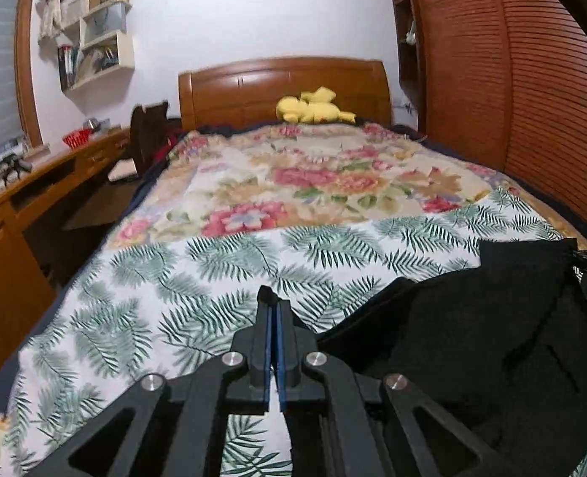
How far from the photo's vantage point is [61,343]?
0.896 ft

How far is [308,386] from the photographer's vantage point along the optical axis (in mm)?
71

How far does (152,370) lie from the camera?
10.78 inches

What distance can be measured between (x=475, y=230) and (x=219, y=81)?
1.690 metres

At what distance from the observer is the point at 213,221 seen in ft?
2.096

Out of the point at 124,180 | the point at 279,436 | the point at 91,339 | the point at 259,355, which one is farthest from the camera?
the point at 124,180

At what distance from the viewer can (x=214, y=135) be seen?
4.551 feet

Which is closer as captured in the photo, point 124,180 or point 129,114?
point 124,180

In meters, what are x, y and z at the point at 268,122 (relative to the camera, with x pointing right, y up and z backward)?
(-0.141, 0.704, -1.467)

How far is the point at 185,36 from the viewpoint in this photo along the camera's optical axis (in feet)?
4.263

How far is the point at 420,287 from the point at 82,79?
7.111 feet

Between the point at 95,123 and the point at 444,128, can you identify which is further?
the point at 95,123

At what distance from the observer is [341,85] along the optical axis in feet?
5.137

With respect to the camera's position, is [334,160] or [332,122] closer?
[334,160]

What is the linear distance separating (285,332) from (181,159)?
4.218 ft

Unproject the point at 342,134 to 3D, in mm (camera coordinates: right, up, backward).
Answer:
(283, 580, -1360)

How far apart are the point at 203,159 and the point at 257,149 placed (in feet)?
0.870

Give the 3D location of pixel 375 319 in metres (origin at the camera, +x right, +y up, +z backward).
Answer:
(0.059, -0.057, -0.172)

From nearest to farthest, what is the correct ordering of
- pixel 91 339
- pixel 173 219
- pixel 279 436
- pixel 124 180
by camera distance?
pixel 279 436 → pixel 91 339 → pixel 173 219 → pixel 124 180

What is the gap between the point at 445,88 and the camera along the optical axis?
1.133 meters

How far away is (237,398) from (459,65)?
1604 mm

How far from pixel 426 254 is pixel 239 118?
1.483 meters

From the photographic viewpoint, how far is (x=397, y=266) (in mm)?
447
